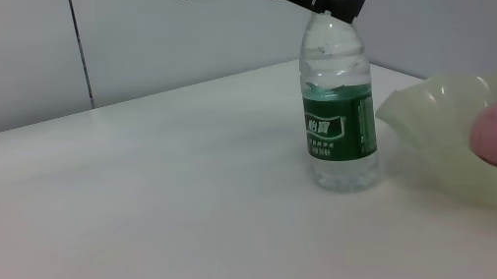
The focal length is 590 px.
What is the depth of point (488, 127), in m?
0.511
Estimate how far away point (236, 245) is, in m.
0.454
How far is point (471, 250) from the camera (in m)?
0.403
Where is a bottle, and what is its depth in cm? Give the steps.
Position in the image: (336, 89)
Edge pixels: (330, 16), (345, 190)
Size in pixels = sqrt((345 - 330)^2 + (190 - 16)^2) = 175 px
True size ≈ 14.9 cm
Depth = focal length * true size / size in pixels = 590 * 14.9 / 175 = 50.2 cm
